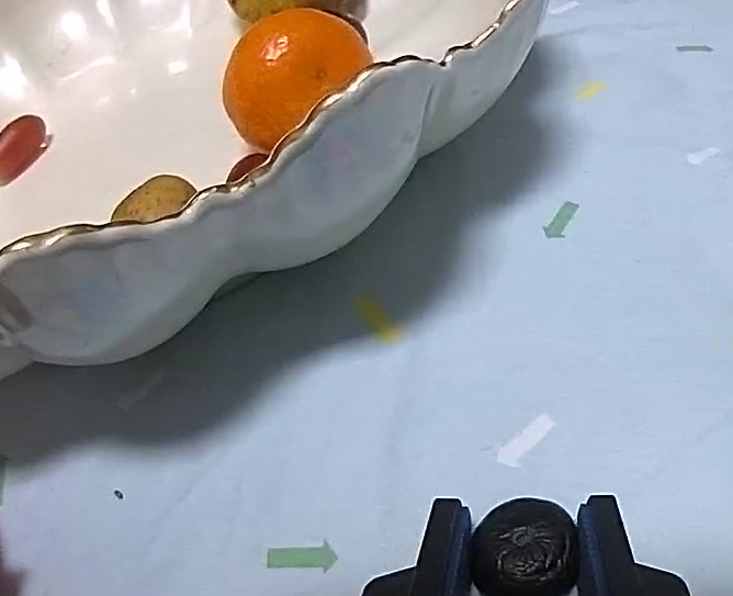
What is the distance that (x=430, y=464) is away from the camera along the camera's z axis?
0.136m

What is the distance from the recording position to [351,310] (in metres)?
0.169

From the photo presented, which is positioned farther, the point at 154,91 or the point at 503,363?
the point at 154,91

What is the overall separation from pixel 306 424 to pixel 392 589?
0.196 feet

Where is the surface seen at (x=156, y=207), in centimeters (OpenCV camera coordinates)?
(-5.4, -2.3, 16.5)

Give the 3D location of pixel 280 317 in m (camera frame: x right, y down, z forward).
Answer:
(-0.022, 0.005, 0.173)

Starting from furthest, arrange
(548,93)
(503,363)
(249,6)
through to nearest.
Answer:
1. (249,6)
2. (548,93)
3. (503,363)

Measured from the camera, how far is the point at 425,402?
0.480 feet

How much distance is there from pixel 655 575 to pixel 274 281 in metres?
0.124

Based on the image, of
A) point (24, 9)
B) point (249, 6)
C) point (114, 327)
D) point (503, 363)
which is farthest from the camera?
point (24, 9)

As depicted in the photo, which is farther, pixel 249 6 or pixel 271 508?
pixel 249 6

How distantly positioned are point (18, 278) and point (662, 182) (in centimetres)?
16.3

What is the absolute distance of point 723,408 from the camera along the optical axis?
0.418 feet

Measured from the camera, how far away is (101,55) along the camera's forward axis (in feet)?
0.952

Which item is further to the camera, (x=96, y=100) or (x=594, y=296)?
(x=96, y=100)

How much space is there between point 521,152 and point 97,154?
0.155 metres

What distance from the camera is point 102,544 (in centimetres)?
13.8

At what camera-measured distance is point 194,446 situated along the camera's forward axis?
0.151 m

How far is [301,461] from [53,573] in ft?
0.217

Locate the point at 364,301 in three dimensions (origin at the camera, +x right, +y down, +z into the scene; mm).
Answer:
(0, 1, 170)

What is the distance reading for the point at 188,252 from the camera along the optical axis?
0.387 ft

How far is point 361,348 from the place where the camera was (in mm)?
160
